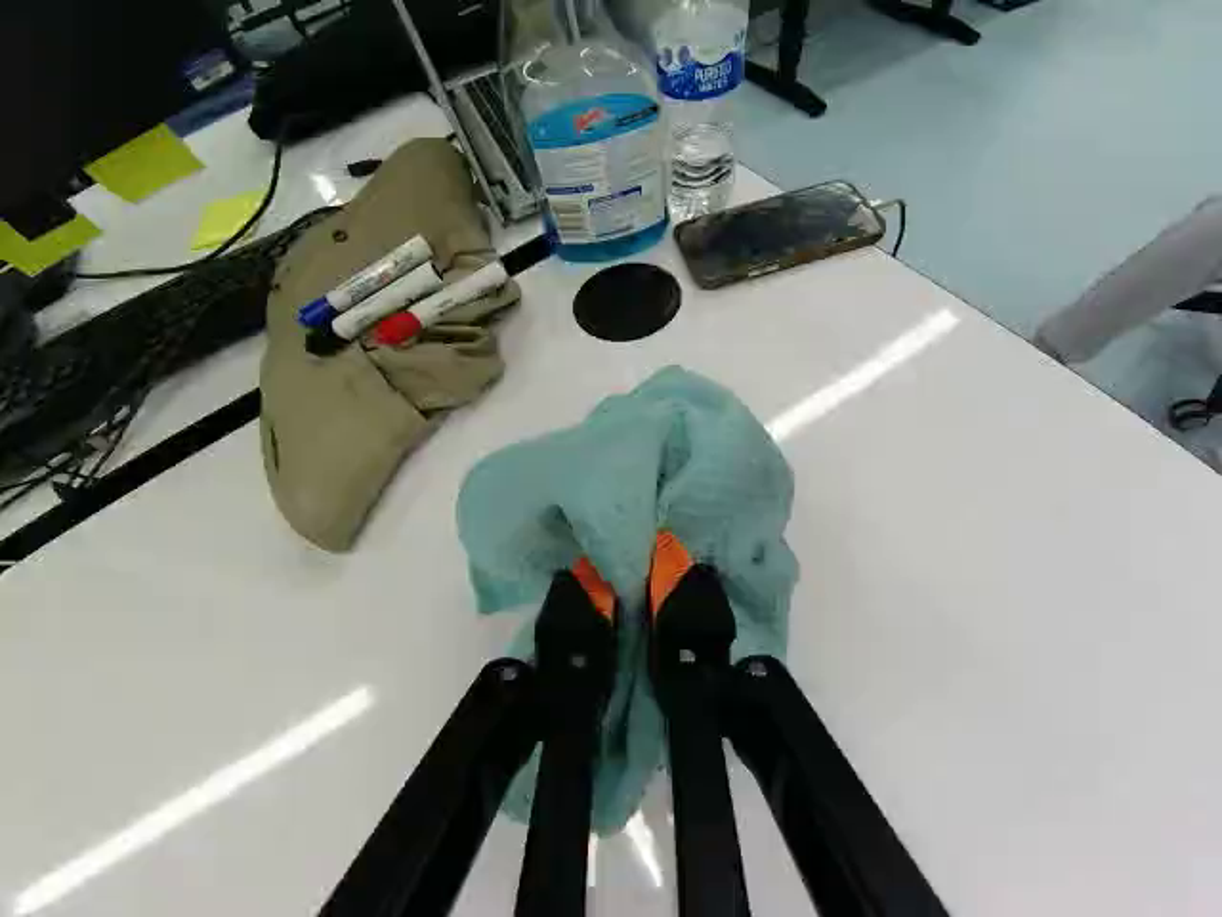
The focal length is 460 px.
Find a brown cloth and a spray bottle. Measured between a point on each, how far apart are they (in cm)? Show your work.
Brown cloth: at (373, 383), depth ≈ 33.6 cm
Spray bottle: at (596, 155), depth ≈ 32.7 cm
Offset in the image plane ≈ 23.2 cm
Depth offset = 33.6 - 32.7 = 0.9 cm
Straight-line distance = sqrt(offset in the image plane^2 + depth offset^2) = sqrt(23.2^2 + 0.9^2) = 23.2 cm
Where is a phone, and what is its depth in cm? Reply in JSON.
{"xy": [781, 230], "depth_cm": 38.0}
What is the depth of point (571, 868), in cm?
8.1
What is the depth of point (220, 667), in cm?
27.8
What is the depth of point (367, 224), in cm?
39.3
